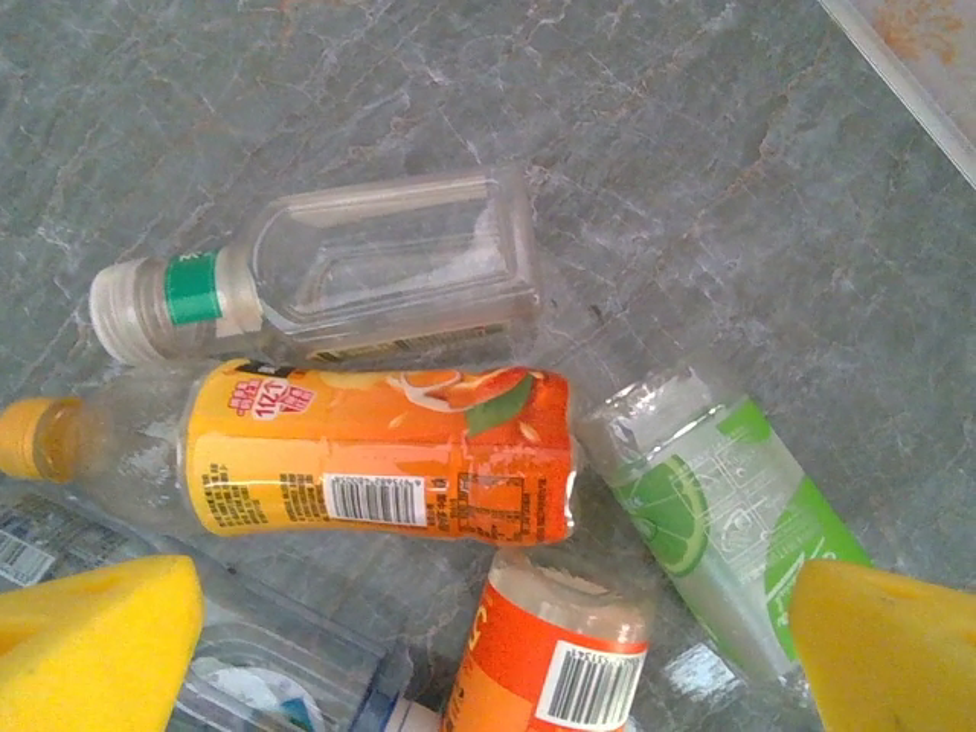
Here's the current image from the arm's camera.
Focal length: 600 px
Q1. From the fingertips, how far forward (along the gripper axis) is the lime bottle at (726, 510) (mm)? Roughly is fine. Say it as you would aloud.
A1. seventy-eight millimetres

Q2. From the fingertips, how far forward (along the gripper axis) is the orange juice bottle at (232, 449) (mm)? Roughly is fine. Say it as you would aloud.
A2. ninety millimetres

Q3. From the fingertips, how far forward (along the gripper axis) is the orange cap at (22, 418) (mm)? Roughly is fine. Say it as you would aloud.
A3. one hundred ten millimetres

